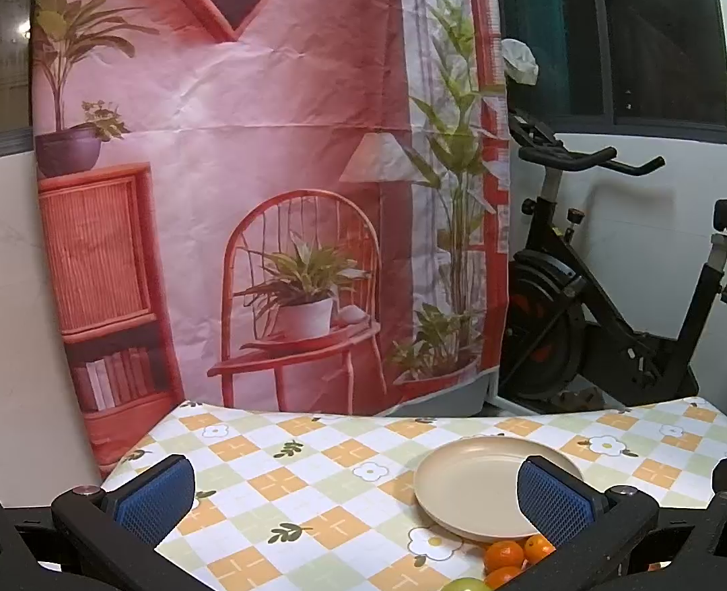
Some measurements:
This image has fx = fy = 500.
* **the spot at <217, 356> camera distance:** 102.3 cm
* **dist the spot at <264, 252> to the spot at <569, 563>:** 102.0 cm
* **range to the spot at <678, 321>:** 144.0 cm
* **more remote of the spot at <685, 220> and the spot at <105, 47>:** the spot at <685, 220>
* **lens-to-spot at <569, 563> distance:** 6.7 cm
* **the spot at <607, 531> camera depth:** 7.5 cm
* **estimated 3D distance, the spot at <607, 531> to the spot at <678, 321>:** 169.4 cm
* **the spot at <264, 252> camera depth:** 104.8 cm
